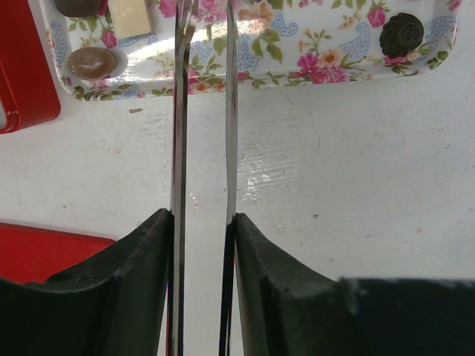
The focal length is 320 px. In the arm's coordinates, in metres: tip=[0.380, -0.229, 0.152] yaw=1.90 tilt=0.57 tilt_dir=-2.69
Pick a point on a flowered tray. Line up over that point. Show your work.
Flowered tray: pixel (308, 42)
Where the gripper would land: (222, 151)
Gap right in the image: about 0.065 m
Gap up in the image: about 0.088 m
Image right, in the arm's axes = (cos(yaw), sin(yaw)) = (cos(1.90), sin(1.90)) = (-0.323, 0.946)
Image up, in the arm's axes = (-sin(yaw), cos(yaw)) = (-0.946, -0.323)
Move = gap right * image right + gap up * image up = 0.065 * (-0.323, 0.946) + 0.088 * (-0.946, -0.323) = (-0.104, 0.033) m
New position = tip + move = (0.380, -0.229) + (-0.104, 0.033) = (0.276, -0.196) m
Distance to move = sqrt((-0.104)^2 + 0.033^2) = 0.109 m
Lined up already (within 0.02 m)? 0.109 >= 0.02, so no
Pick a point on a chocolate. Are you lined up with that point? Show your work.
Chocolate: pixel (91, 62)
Where the gripper would land: (222, 151)
Gap right in the image: about -0.099 m
Gap up in the image: about 0.074 m
Image right, in the arm's axes = (cos(yaw), sin(yaw)) = (cos(1.90), sin(1.90)) = (-0.323, 0.946)
Image up, in the arm's axes = (-sin(yaw), cos(yaw)) = (-0.946, -0.323)
Move = gap right * image right + gap up * image up = -0.099 * (-0.323, 0.946) + 0.074 * (-0.946, -0.323) = (-0.038, -0.118) m
New position = tip + move = (0.380, -0.229) + (-0.038, -0.118) = (0.342, -0.347) m
Distance to move = sqrt((-0.038)^2 + (-0.118)^2) = 0.124 m
Lined up (within 0.02 m)? 0.124 >= 0.02, so no
